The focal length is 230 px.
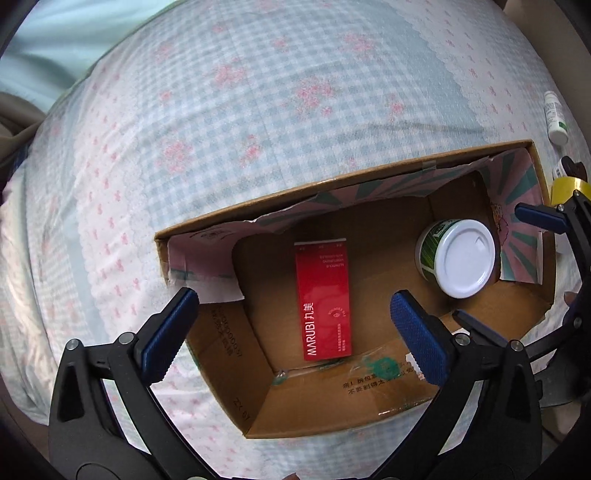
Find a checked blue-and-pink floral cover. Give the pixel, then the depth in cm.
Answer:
(258, 92), 22.2 cm

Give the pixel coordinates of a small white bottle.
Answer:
[556,118]

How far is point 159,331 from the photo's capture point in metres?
0.07

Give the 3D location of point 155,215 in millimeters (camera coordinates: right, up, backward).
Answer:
(-165, 14, -231)

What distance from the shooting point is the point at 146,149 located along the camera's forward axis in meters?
0.23

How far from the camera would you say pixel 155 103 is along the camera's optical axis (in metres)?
0.24

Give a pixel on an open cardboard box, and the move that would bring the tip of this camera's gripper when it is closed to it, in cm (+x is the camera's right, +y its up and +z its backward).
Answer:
[368, 173], offset (4.0, 6.4, 1.3)

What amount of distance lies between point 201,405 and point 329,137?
0.38 metres

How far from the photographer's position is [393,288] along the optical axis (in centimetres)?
20.7

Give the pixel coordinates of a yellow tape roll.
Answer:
(568,185)

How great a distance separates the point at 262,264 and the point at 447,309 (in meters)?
0.21

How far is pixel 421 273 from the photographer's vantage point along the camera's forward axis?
7.89 inches

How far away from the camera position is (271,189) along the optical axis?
21.9cm

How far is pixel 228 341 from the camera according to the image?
161 mm

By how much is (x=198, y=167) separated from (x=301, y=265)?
0.507 ft

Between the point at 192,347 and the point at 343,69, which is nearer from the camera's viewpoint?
the point at 192,347

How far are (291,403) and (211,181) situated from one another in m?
0.23

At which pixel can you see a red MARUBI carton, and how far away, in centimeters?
(323,299), 17.4 centimeters

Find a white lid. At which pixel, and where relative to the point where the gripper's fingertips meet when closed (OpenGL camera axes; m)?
(463, 259), offset (0.143, 0.007, -0.024)

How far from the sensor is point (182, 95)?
232mm

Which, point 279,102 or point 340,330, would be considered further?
point 279,102

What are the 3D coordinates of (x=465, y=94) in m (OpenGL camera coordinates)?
(0.225, 0.175, -0.200)

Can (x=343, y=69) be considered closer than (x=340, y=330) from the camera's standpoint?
No
